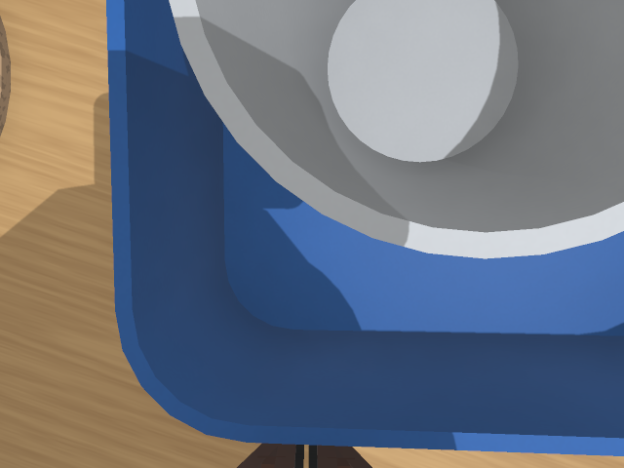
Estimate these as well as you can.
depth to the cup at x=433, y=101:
145 mm.
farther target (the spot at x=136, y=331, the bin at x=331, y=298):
The bin at x=331, y=298.
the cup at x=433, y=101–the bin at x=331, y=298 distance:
56 mm.
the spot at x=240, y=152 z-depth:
154 mm.
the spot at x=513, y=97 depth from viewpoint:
142 mm.
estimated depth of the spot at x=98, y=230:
162 mm.
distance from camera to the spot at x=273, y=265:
156 mm.
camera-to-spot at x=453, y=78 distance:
144 mm.
